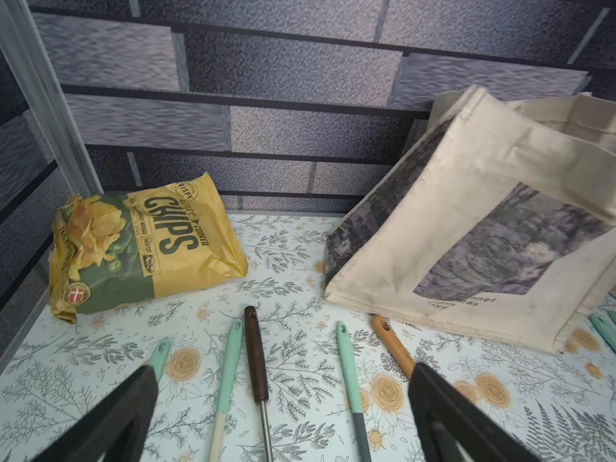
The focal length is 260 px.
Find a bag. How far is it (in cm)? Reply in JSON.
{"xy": [486, 244], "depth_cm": 27.9}
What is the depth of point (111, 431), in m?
0.078
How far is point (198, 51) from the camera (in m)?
0.387
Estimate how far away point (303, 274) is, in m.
0.452
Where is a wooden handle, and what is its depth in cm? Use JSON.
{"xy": [255, 355], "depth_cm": 32.8}
